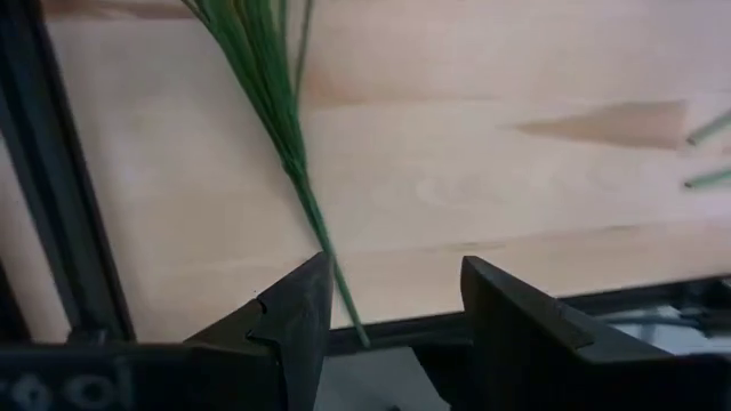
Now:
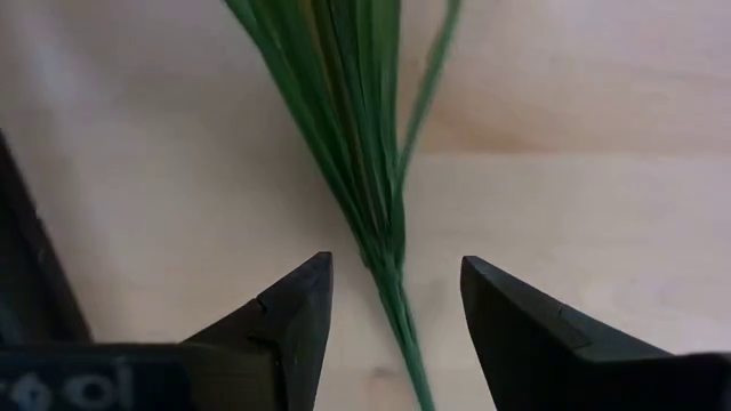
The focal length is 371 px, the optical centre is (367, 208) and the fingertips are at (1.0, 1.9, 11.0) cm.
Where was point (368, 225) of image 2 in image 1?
[283, 143]
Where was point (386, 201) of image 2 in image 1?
[290, 129]
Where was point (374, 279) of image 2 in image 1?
[290, 179]
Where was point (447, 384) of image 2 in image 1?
[355, 265]
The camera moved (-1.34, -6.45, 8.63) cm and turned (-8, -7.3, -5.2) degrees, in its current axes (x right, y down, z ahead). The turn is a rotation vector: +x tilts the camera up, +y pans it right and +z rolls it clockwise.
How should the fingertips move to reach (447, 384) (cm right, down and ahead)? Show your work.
Same point in image 1: (355, 265)
Lens distortion: small
Without the rotation = (355, 265) rotated by (8, 7.3, 5.2) degrees = (400, 214)
Disparity in y = 214 - 384 = -170 px
Pixels from centre = 214 - 208 = 6 px
Depth = (focal length * move down - pixels from centre * move ahead) / disparity = (371 * (-6.45) - 6 * 8.63) / (-170) = (-2392.95 - 51.78) / (-170) = -2444.73 / (-170) = 14.4 cm
Right of the camera = (x - centre x) * depth / focal length = (447 - 367) * 14.4 / 371 = 3.1 cm
Down from the camera = (y - centre y) * depth / focal length = (384 - 208) * 14.4 / 371 = 6.8 cm
Offset = (right, down, depth) - fingertips = (3.1, 6.8, 14.4) - (1.0, 1.9, 11.0) = (2.1, 4.9, 3.4) cm
Between the fingers? no
